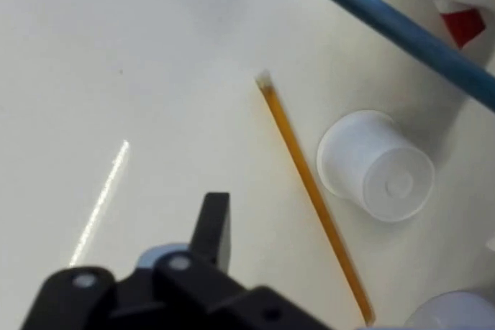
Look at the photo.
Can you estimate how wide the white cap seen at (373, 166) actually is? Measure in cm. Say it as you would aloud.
Four centimetres.
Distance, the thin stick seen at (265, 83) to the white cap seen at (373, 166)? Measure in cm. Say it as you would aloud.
Seven centimetres.
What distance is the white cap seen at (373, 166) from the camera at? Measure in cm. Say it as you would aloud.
Twenty-four centimetres.
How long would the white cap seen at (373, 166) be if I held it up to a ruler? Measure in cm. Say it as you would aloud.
Six centimetres.
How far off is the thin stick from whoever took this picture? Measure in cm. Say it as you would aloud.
Twenty-six centimetres.
